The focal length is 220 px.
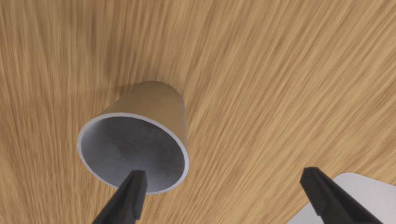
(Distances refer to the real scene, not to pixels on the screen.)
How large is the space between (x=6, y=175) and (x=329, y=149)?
43.0cm

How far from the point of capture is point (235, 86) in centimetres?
21.2

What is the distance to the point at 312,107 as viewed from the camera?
0.717 feet

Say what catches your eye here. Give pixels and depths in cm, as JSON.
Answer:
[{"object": "cup", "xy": [138, 138], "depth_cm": 22.8}]

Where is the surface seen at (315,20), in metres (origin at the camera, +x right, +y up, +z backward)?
(0.093, 0.072, -0.175)

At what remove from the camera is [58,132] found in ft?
0.87

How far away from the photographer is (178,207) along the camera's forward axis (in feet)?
1.08

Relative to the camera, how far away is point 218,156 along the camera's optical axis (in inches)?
10.42

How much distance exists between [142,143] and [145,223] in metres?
0.20

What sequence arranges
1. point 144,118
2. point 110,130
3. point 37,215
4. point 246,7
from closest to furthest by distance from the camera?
point 144,118, point 246,7, point 110,130, point 37,215

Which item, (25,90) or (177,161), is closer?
(177,161)

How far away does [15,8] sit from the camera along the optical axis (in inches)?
7.44

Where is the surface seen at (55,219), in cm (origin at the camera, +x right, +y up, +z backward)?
(-24.2, -18.3, -37.5)

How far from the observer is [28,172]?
0.31m

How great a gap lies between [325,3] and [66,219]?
460mm

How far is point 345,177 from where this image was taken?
26.6 cm

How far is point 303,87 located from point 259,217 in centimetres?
21.5

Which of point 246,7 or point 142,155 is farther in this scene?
point 142,155
